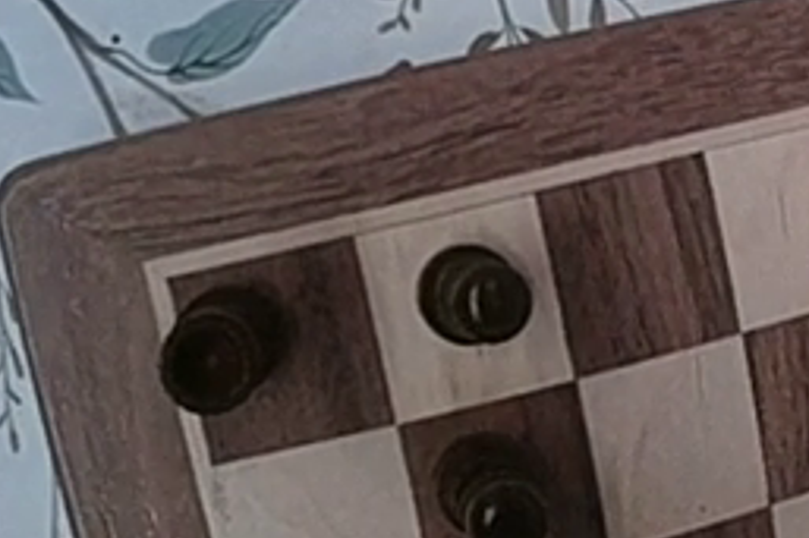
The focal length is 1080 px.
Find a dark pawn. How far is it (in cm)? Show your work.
Pixel: (228, 338)
Opposite edges: (183, 310), (259, 386)
Size in the image = √((259 − 183)² + (386 − 310)²) = 107 px
Actual size ≈ 1.4 cm
Depth = focal length × actual size / size in the image = 1080 × 1.4 / 107 = 14.1 cm
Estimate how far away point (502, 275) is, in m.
0.142
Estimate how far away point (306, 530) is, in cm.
16.7
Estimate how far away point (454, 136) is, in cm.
16.7
